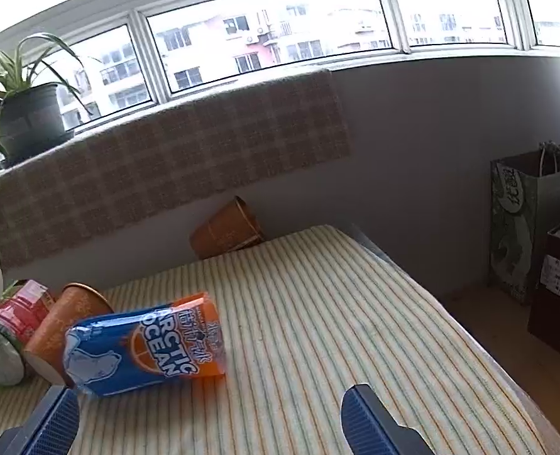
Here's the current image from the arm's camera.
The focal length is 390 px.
> Depth to the point at (513, 164), please. Give it in centimetres. A rough figure will do.
About 63cm.
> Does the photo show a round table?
No.
> Is there a striped table in this image?
Yes.
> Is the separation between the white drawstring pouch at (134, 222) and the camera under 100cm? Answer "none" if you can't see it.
none
> Locate a blue-orange Arctic Ocean pouch with one point. Answer "none" if you can't see it.
(149, 347)
> Is a plant visible?
Yes.
